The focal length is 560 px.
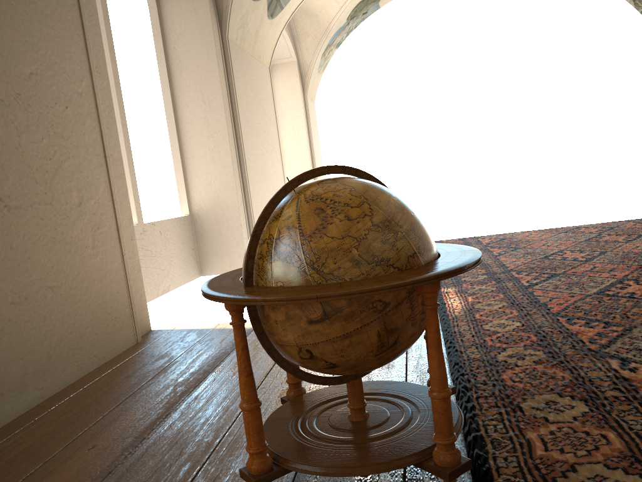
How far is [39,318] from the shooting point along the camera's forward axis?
4.33m

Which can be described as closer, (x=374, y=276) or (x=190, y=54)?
(x=374, y=276)

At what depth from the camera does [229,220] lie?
9.94 meters

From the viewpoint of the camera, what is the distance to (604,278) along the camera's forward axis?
19.0 feet

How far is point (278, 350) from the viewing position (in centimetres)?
243

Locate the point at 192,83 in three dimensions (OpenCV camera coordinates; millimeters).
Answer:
(-2248, -2945, 9699)

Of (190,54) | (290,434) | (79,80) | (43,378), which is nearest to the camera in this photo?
(290,434)

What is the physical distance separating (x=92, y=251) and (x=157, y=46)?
5.77m

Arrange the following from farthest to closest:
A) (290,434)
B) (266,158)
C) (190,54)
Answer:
(266,158) > (190,54) > (290,434)

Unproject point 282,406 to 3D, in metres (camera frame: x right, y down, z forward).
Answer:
(-0.20, 0.81, 2.92)

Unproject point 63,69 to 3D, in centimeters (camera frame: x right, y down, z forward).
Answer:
(-231, -163, 498)

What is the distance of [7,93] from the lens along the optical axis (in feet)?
13.9

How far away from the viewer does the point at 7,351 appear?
396 centimetres

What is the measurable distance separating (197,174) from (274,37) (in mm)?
4599

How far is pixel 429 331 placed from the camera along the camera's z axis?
215 centimetres

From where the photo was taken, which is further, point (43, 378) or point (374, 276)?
point (43, 378)

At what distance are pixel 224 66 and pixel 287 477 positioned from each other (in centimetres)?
858

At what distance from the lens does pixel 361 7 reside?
17123 mm

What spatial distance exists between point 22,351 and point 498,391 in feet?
11.0

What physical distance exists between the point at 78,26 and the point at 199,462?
14.3 feet

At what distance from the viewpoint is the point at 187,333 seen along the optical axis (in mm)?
5866

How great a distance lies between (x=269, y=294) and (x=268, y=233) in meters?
0.35

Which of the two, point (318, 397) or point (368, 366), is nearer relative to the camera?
point (368, 366)
